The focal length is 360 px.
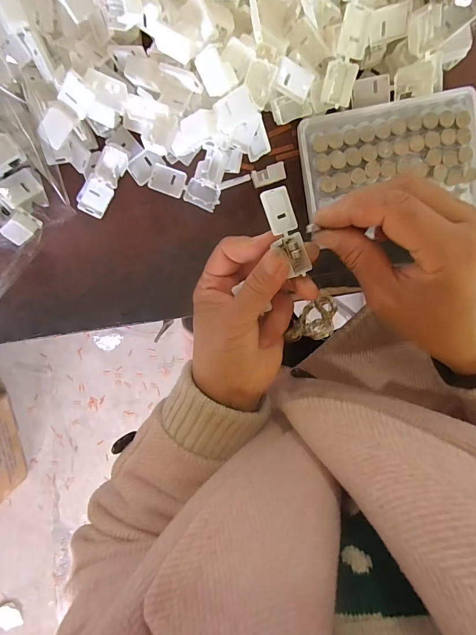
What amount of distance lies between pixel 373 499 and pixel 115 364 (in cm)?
97.2

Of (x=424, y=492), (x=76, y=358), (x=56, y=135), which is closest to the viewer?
(x=424, y=492)

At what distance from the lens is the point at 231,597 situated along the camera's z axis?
17.9 centimetres

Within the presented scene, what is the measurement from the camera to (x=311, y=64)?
253 mm

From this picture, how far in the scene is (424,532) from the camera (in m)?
0.162

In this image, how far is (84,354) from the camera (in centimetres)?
107.2

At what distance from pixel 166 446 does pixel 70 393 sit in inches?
36.66

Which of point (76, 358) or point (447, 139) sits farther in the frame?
point (76, 358)

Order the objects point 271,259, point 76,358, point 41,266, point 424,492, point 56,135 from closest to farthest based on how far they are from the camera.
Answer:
point 424,492 < point 271,259 < point 56,135 < point 41,266 < point 76,358

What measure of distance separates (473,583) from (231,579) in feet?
0.360

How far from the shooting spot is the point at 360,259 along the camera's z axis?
0.694 ft

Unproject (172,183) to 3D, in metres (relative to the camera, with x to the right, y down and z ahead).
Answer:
(-0.051, -0.105, 0.285)

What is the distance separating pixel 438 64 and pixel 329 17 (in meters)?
0.086

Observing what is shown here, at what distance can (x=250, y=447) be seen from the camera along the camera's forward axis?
0.269 meters

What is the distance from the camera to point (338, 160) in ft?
0.886

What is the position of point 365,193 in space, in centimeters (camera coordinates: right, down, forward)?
(6.7, -6.5, 19.2)

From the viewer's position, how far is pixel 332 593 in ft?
0.569

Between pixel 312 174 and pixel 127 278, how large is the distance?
172 millimetres

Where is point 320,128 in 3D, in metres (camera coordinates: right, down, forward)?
(0.062, -0.141, 0.273)

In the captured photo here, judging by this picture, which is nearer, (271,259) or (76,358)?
(271,259)

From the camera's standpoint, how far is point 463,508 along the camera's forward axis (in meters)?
0.164

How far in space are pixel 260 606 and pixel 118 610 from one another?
74 millimetres
